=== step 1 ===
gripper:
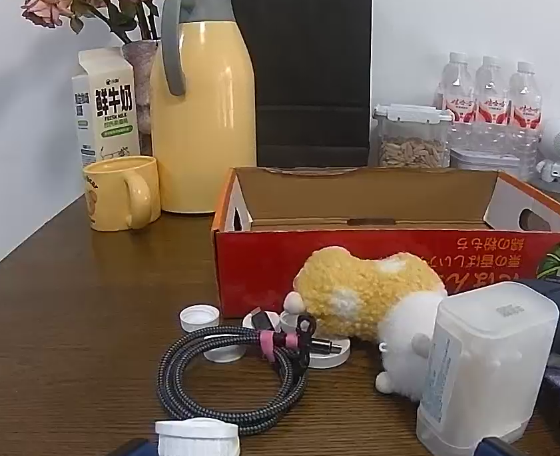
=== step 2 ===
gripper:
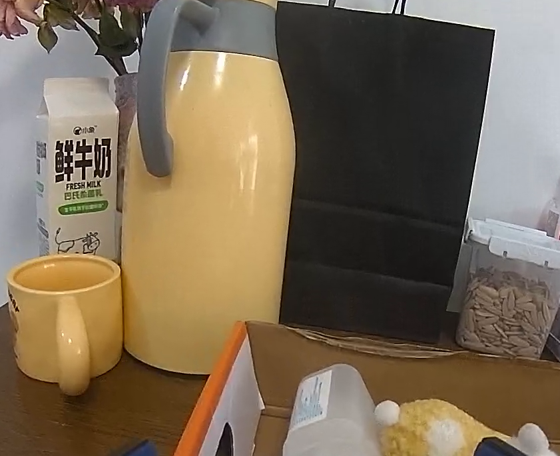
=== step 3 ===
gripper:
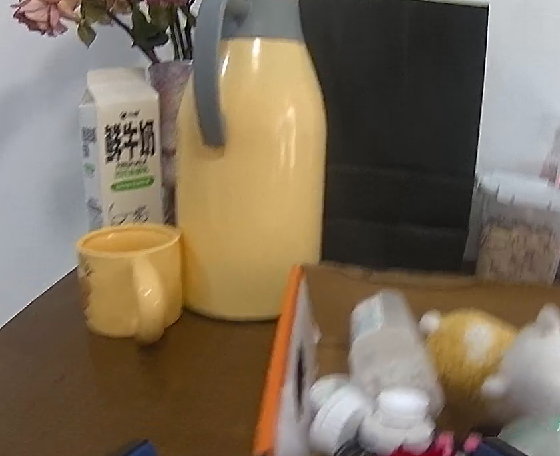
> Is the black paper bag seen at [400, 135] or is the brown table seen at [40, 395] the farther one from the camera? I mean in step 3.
The black paper bag
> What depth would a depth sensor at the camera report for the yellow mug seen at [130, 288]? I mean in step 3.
Approximately 391 mm
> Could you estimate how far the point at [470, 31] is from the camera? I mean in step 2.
Approximately 427 mm
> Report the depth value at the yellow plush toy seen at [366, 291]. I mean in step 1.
Approximately 313 mm
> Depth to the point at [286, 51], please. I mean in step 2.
Approximately 480 mm
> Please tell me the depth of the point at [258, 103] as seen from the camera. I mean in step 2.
Approximately 363 mm
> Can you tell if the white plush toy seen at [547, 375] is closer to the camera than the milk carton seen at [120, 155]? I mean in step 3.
Yep
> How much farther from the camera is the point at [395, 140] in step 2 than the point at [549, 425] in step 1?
222 mm
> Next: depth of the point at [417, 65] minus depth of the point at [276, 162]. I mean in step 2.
Approximately 72 mm
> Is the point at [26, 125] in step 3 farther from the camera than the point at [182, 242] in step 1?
Yep
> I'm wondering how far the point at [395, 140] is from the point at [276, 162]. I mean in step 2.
Approximately 148 mm
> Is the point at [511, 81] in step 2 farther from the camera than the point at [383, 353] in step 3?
Yep
